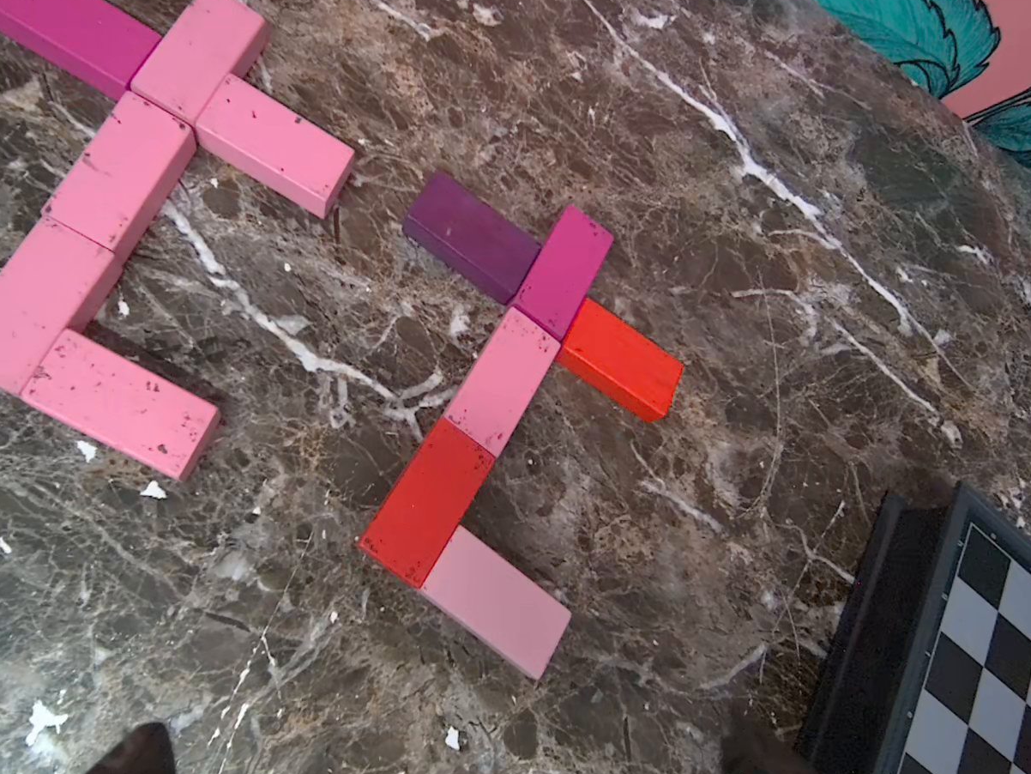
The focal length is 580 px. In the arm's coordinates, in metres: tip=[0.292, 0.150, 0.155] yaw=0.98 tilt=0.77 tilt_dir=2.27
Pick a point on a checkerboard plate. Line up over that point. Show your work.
Checkerboard plate: at (1020, 692)
Going straight down, the gripper lands at: (352, 657)
Error right in the picture ≈ 0.312 m
Error up in the picture ≈ -0.017 m
Picture right, in the arm's axes = (cos(yaw), sin(yaw)) = (cos(0.98), sin(0.98)) = (0.557, 0.830)
Picture up, in the arm's axes = (-sin(yaw), cos(yaw)) = (-0.830, 0.557)
Move = error right · picture right + error up · picture up = 0.312 · (0.557, 0.830) + (-0.017) · (-0.830, 0.557) = (0.188, 0.249) m
Target = tip + move = (0.292, 0.150) + (0.188, 0.249) = (0.480, 0.399) m
Distance to move = √(0.188² + 0.249²) = 0.312 m
Lined up before moving (within 0.02 m)? 0.312 ≥ 0.02, so no
